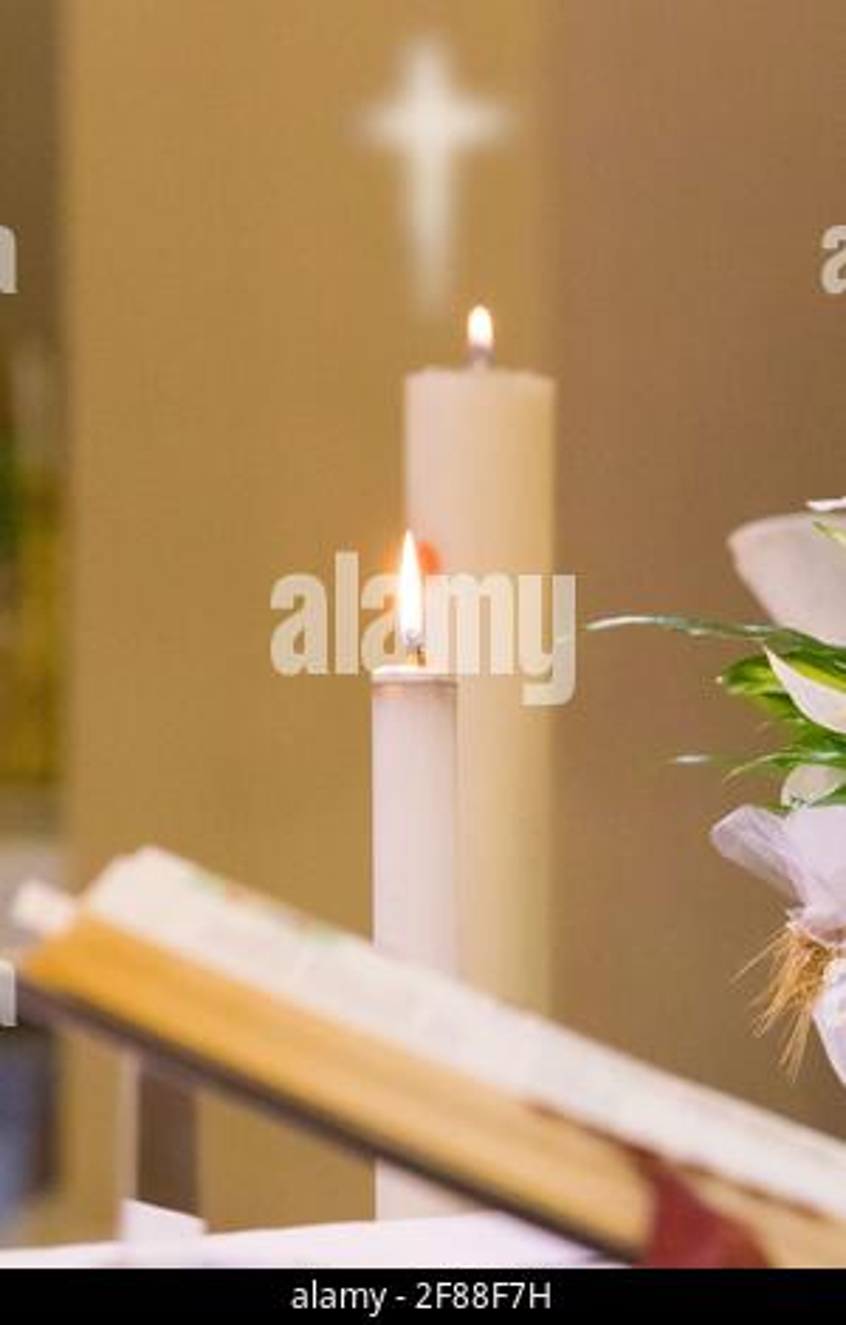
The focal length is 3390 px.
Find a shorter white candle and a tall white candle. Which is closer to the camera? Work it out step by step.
Shorter white candle: pixel (413, 835), depth ≈ 153.9 cm
Tall white candle: pixel (497, 734), depth ≈ 175.3 cm
Comparison: 153.9 < 175.3
Closer: shorter white candle
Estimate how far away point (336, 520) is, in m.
2.398
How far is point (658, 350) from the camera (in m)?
2.235
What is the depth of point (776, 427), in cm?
223.7
